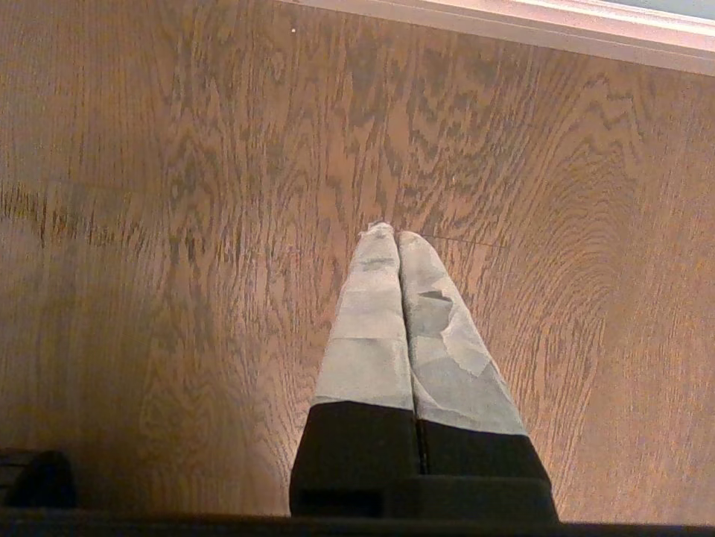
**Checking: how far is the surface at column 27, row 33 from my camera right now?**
0.480 m.

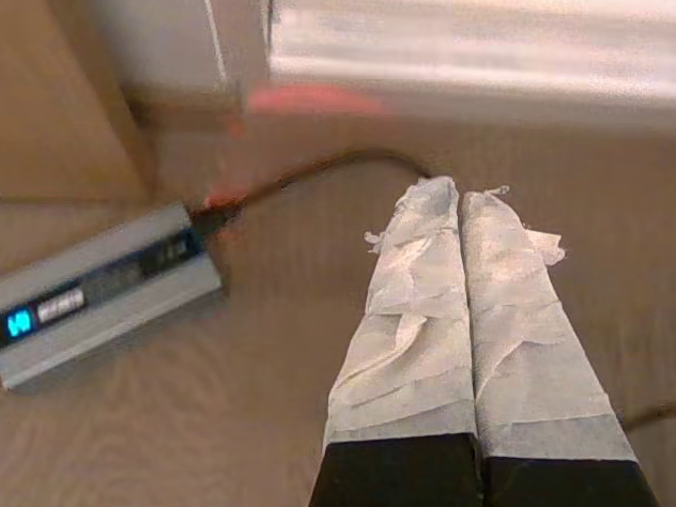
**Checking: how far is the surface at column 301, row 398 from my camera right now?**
0.689 m.

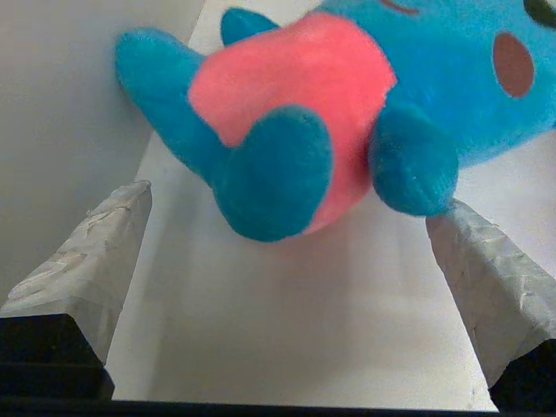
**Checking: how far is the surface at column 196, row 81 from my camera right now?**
0.129 m.

